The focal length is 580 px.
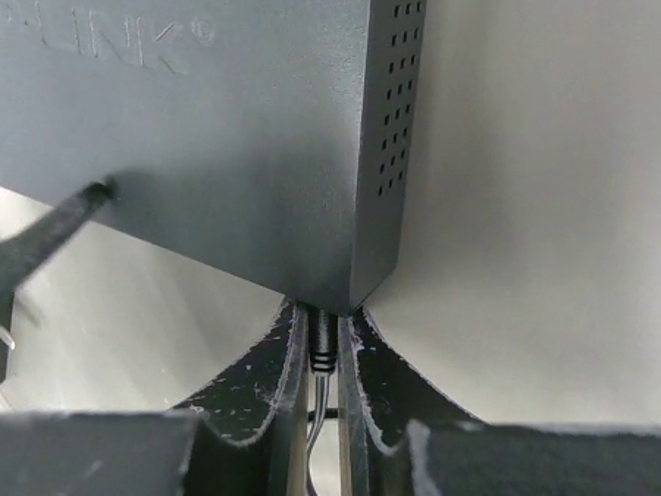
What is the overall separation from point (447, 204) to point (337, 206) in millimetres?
30

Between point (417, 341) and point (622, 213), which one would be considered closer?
point (622, 213)

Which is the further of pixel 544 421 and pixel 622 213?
pixel 544 421

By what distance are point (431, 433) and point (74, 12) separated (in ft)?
0.418

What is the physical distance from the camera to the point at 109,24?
0.398 feet

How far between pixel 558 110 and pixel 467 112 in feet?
0.059

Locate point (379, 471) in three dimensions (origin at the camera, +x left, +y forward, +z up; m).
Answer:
(-0.004, 0.045, -0.017)

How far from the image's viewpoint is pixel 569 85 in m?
0.106

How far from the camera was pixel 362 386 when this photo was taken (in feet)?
0.285

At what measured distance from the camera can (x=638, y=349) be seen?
0.121 m

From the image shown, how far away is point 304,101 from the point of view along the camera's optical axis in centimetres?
10.5

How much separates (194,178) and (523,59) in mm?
72

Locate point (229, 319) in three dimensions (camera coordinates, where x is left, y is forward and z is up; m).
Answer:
(0.032, 0.184, -0.022)

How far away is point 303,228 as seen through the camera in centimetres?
11.7

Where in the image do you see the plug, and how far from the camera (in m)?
[323, 342], 0.107 m

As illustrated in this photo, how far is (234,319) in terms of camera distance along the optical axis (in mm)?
182

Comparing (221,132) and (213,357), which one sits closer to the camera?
(221,132)

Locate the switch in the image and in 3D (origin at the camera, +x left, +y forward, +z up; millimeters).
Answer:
[165,60], at (34, 117, 39)

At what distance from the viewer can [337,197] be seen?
111 mm
